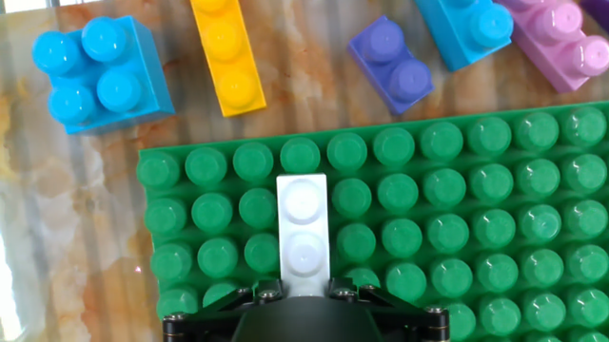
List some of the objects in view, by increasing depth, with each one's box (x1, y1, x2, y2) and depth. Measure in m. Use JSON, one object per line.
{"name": "blue toy brick", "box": [32, 16, 175, 135], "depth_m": 0.261}
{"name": "blue toy brick", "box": [415, 0, 514, 71], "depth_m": 0.276}
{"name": "yellow toy brick", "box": [191, 0, 266, 117], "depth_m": 0.278}
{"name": "blue toy brick", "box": [347, 16, 435, 115], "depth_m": 0.281}
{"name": "pink toy brick", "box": [497, 0, 609, 93], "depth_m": 0.285}
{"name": "green toy baseplate", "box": [137, 103, 609, 342], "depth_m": 0.292}

